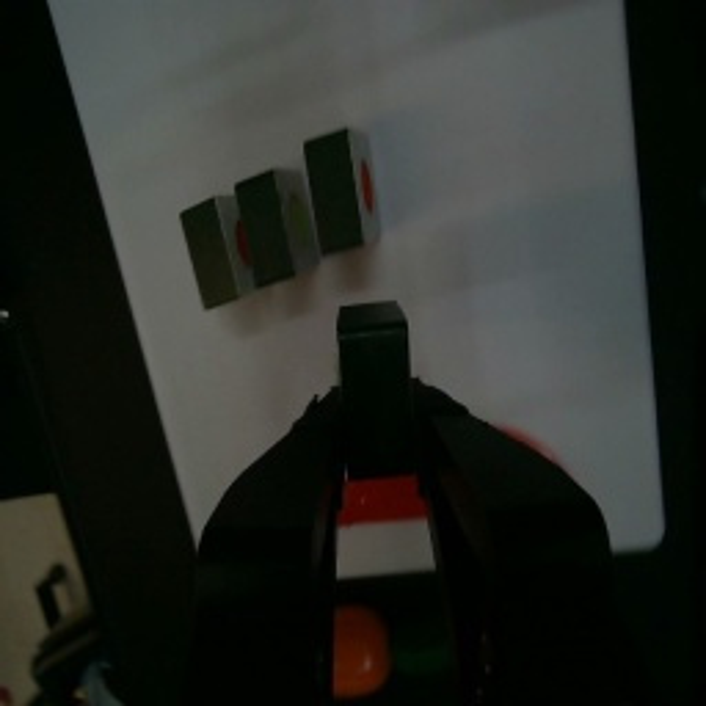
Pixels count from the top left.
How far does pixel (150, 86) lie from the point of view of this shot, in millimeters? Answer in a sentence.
From the lens, pixel (150, 86) is about 237 millimeters away.
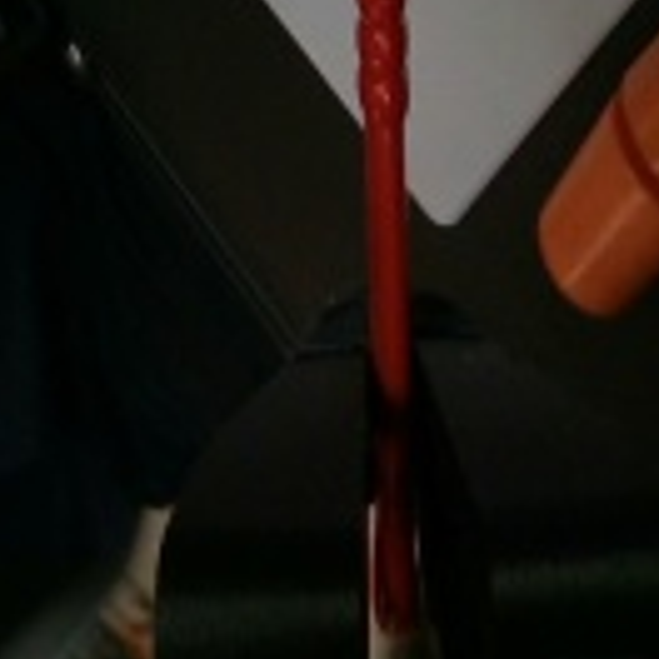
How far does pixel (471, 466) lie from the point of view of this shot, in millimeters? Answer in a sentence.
From the lens, pixel (471, 466) is about 85 millimeters away.
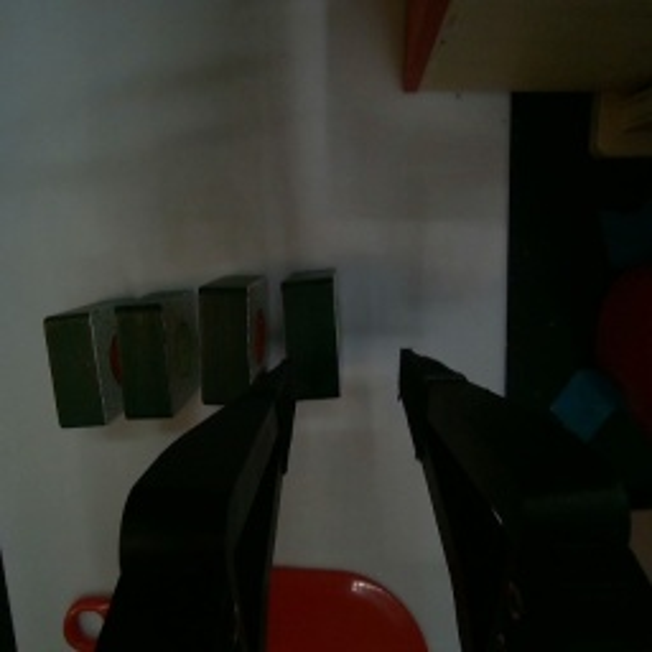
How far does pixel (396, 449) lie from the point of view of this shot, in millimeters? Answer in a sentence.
From the lens, pixel (396, 449) is about 194 millimeters away.
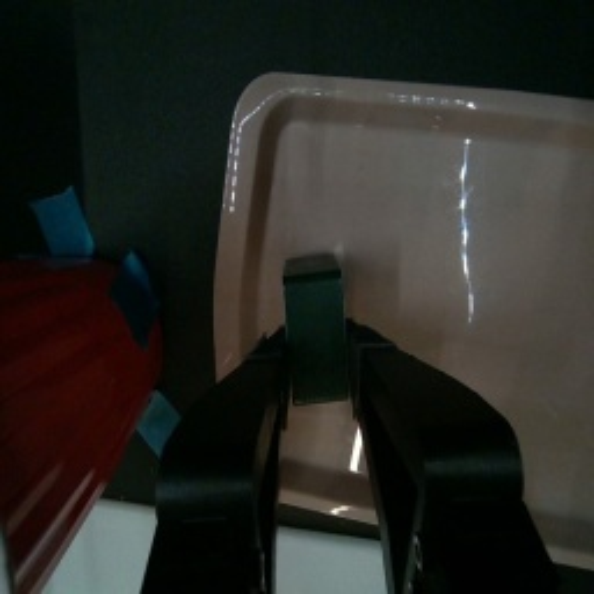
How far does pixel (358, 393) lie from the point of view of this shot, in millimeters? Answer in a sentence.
From the lens, pixel (358, 393) is about 124 millimeters away.
